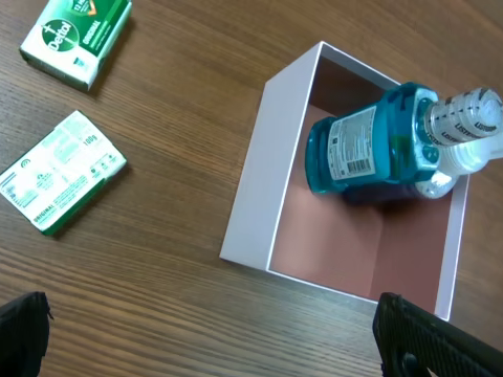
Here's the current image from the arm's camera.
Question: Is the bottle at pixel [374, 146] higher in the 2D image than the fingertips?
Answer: Yes.

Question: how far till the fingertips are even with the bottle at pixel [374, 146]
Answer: Looks like 0.189 meters.

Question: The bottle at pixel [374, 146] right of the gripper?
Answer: yes

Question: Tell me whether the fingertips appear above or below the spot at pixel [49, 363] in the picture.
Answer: The fingertips appear above the spot at pixel [49, 363] in the picture.

